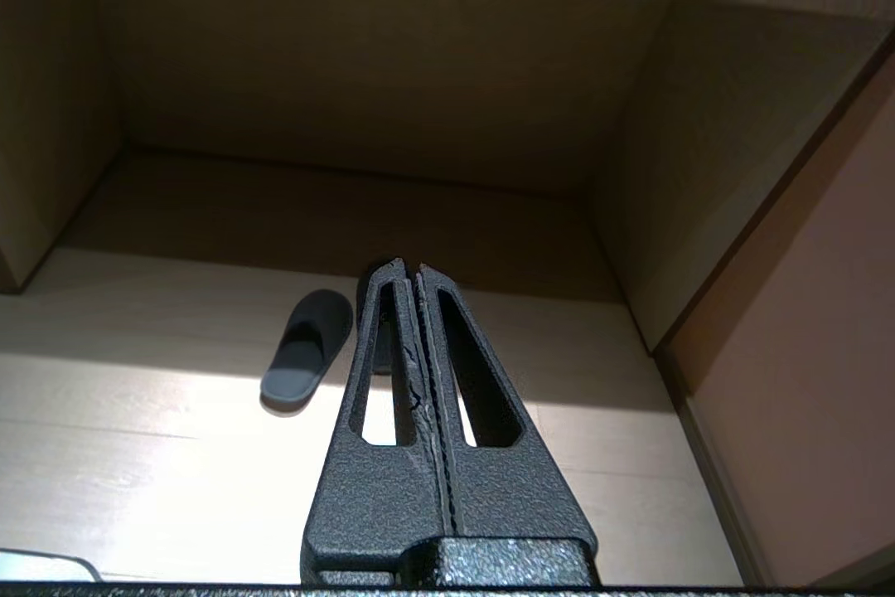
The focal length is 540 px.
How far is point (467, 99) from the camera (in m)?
1.177
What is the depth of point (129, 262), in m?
1.032
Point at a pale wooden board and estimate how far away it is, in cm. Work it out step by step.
Position in the image: (466, 92)
Edge pixels: (123, 97), (626, 97)
Size in the image = 626 - 123 = 503 px
True size ≈ 112.2 cm
Distance = focal length * true size / size in the image = 540 * 112.2 / 503 = 120.5 cm
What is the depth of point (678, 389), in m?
0.919
